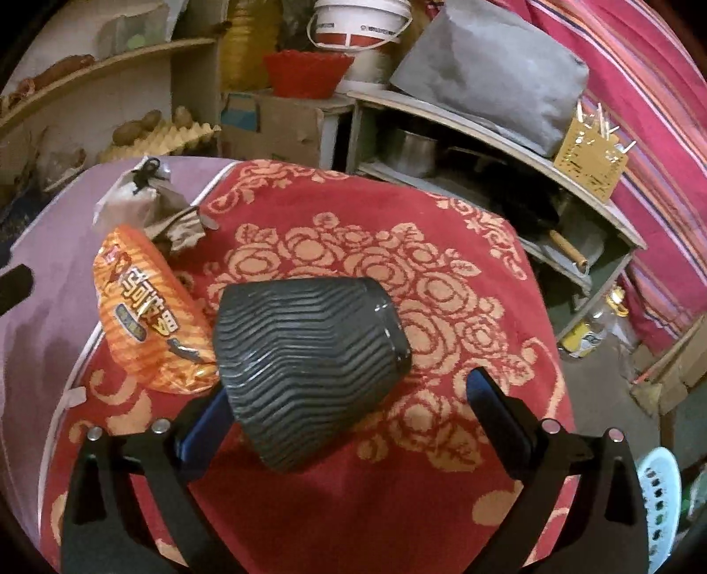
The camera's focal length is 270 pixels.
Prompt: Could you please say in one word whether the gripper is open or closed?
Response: Open

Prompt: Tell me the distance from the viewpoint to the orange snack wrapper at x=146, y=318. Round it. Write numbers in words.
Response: eleven centimetres

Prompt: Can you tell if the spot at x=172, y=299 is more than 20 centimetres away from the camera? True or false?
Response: false

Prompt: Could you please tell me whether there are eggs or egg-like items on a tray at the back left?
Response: Yes, there are.

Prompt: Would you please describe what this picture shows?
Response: A dark ribbed cup lies on its side next to an orange snack packet on a red floral cloth, with a gripper in front and cluttered shelves behind.

